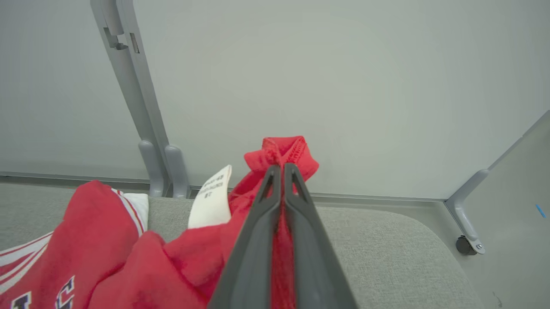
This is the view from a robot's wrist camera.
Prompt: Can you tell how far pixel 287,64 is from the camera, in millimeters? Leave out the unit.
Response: 419

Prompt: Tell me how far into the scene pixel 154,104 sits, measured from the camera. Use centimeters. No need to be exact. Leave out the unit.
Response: 47

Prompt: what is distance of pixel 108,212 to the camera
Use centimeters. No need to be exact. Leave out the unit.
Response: 25

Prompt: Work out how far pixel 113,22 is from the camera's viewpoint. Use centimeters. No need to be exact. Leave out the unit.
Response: 36

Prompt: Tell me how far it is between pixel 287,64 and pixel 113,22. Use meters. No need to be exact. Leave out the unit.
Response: 0.32

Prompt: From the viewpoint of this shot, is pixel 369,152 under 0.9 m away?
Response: yep

